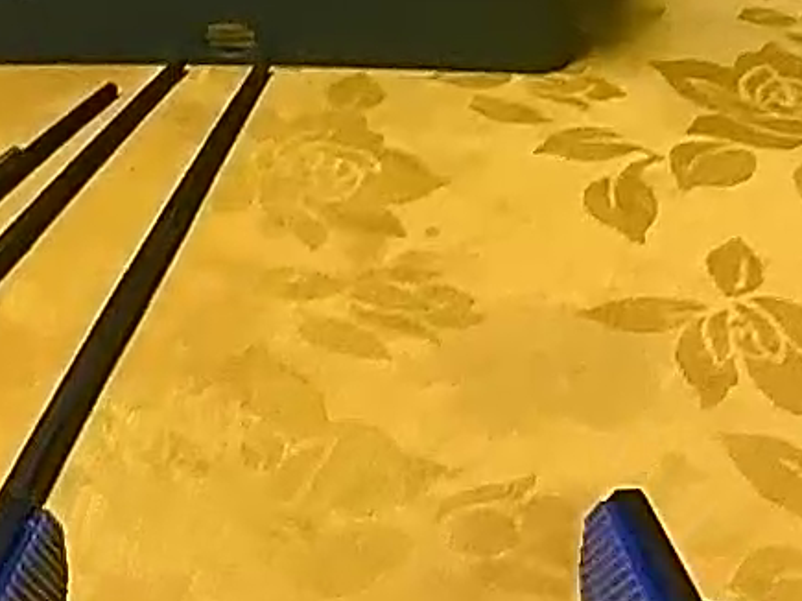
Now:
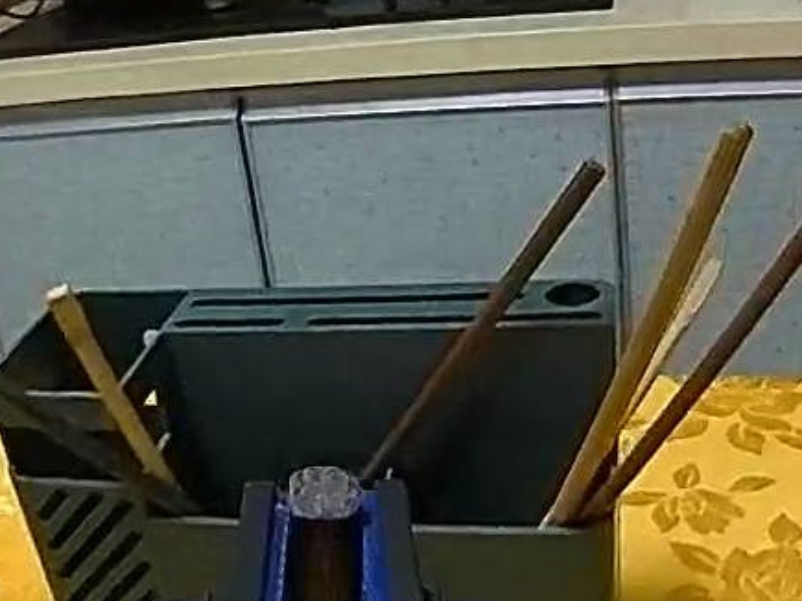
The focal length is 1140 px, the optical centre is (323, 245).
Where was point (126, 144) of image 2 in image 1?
out of view
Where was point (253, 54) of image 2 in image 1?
out of view
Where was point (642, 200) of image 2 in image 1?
out of view
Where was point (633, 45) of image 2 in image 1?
out of view
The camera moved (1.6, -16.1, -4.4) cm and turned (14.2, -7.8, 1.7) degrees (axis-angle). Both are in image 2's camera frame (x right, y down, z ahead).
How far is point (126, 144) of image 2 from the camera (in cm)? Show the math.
Match in image 1: out of view, so can't triangulate
Depth by eye ≈ 116.4 cm
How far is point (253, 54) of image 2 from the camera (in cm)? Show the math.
Match in image 1: out of view, so can't triangulate
Depth by eye ≈ 107.7 cm
